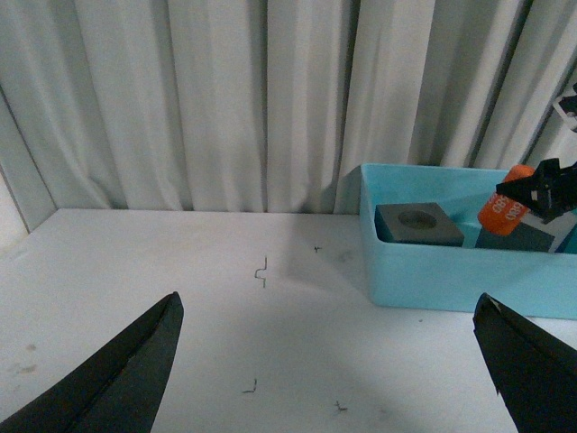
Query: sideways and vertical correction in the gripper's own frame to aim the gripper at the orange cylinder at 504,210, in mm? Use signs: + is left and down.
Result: [-263, 143]
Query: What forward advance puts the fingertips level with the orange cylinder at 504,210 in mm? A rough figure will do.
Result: 318
